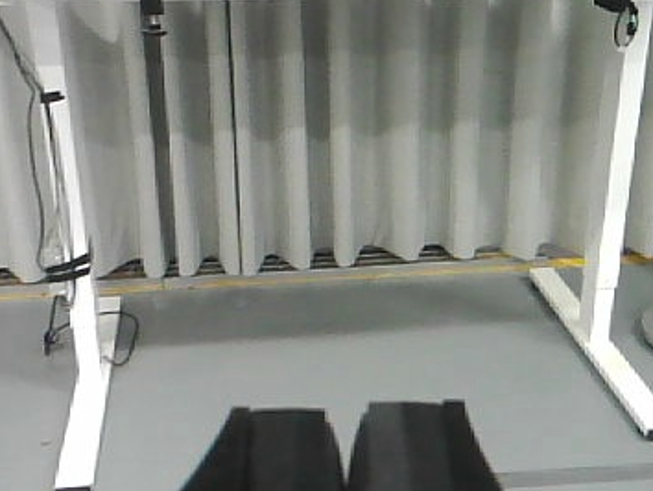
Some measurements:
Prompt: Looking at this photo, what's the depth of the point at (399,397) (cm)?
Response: Approximately 177.2 centimetres.

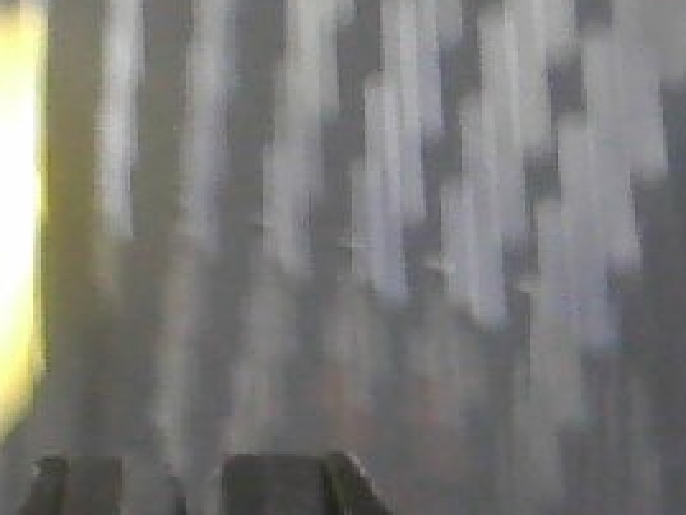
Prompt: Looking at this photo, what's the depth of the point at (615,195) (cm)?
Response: Approximately 21.6 centimetres.

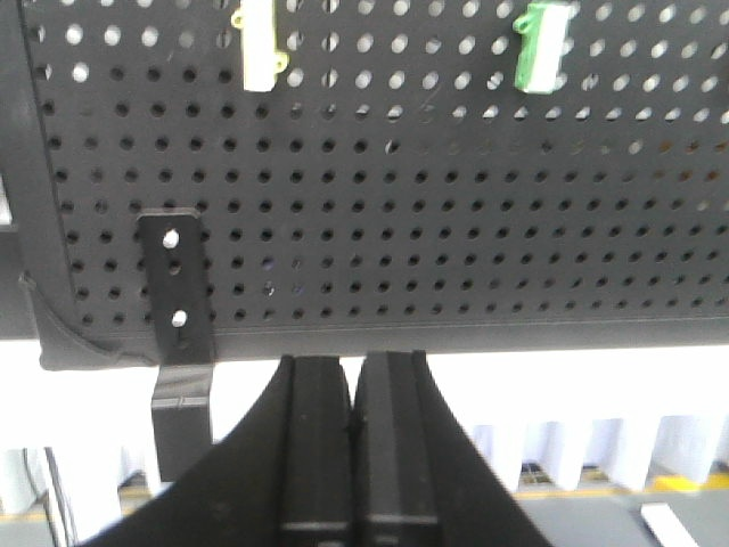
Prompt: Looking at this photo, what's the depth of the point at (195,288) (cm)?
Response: Approximately 29.4 centimetres.

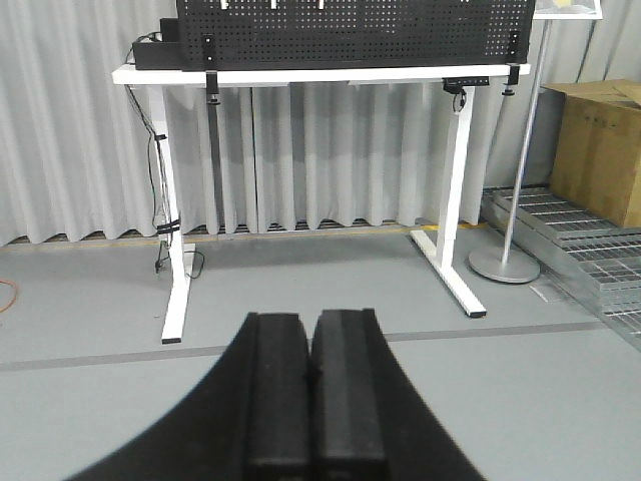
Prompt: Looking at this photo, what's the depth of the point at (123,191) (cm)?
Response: Approximately 218.9 centimetres.

